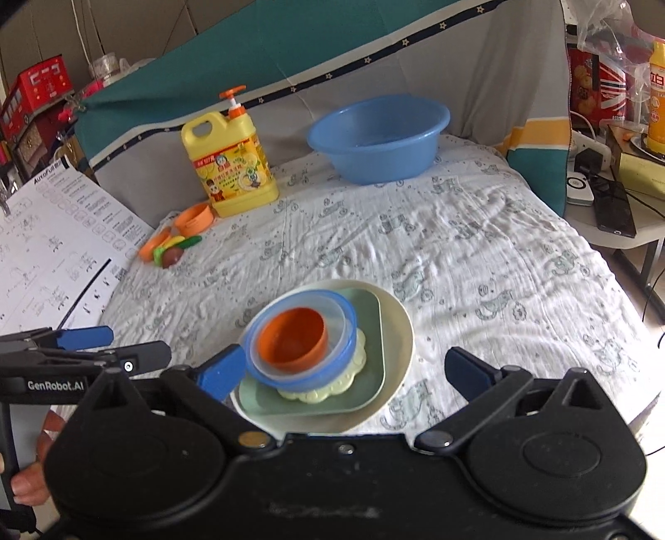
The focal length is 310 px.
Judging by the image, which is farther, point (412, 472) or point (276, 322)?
point (276, 322)

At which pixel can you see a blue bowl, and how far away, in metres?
(344,320), 0.257 metres

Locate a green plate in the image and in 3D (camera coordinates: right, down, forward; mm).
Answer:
(374, 332), at (28, 54, 283)

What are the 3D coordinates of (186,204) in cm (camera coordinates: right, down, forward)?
(-44.9, -19.8, 78.2)

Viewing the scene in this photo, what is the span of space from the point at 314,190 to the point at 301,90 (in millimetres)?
266

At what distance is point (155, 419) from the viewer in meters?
0.06

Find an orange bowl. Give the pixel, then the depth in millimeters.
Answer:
(290, 337), 281 millimeters

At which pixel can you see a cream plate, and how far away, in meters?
[401, 327], 0.279 meters

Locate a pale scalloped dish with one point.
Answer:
(357, 357)

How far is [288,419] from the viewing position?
244 millimetres

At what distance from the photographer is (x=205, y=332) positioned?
0.37 m

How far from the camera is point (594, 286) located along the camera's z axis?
0.834 feet

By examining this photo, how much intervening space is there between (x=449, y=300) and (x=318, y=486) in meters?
0.28

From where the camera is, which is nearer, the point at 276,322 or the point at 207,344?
the point at 276,322

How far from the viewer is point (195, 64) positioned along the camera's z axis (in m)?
0.55

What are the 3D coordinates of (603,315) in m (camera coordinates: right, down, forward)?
(0.259, 0.041, 0.227)

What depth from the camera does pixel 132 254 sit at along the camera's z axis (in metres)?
0.71

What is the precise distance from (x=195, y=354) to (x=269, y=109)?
58.8cm

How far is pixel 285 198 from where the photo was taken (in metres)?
0.59

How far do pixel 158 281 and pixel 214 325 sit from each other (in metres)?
0.23

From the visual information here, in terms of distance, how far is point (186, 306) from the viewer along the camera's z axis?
0.43 metres
